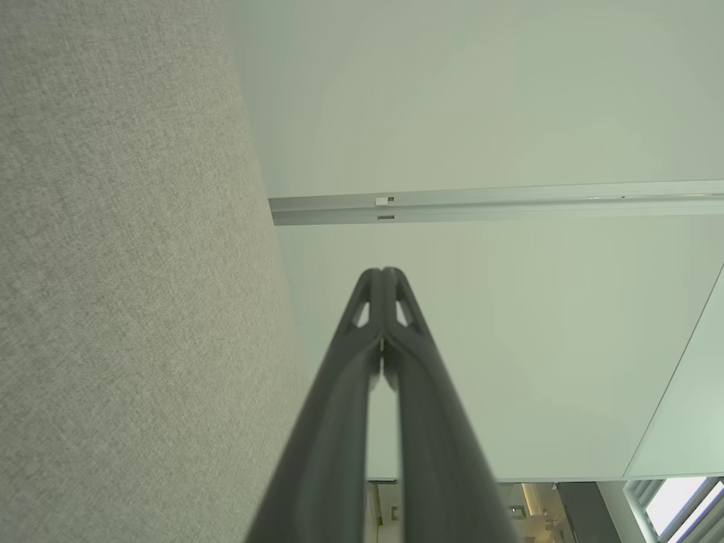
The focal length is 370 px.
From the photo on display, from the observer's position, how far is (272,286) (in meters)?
0.418

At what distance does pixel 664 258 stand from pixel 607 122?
31.5 cm

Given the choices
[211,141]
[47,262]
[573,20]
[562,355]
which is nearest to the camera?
[47,262]

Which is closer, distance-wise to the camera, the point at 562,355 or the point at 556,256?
the point at 556,256

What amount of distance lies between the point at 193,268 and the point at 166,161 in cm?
7.2

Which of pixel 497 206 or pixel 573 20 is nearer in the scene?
pixel 573 20

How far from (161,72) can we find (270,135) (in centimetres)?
47.5

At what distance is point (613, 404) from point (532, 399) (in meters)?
0.211

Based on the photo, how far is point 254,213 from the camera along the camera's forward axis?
37.2 centimetres

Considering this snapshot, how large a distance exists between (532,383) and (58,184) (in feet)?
3.345

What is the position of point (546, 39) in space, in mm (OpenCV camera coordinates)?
(290, -366, 548)

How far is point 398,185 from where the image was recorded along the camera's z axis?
2.320ft

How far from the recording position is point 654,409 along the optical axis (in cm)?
93.7

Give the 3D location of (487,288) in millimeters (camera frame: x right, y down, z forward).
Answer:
(279, 36, 810)

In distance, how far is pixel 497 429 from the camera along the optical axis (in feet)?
3.410

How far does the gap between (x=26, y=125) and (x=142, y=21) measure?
11.0cm

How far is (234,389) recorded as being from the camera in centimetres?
31.3

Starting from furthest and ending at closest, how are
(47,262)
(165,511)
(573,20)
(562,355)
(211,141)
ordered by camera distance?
(562,355)
(573,20)
(211,141)
(165,511)
(47,262)

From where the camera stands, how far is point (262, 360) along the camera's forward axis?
0.378 metres

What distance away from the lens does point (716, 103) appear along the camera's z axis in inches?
22.02

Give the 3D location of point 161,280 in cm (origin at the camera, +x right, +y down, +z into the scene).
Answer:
(-12.1, 0.5, 22.1)

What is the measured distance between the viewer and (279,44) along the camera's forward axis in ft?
1.936

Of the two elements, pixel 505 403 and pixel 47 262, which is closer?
pixel 47 262
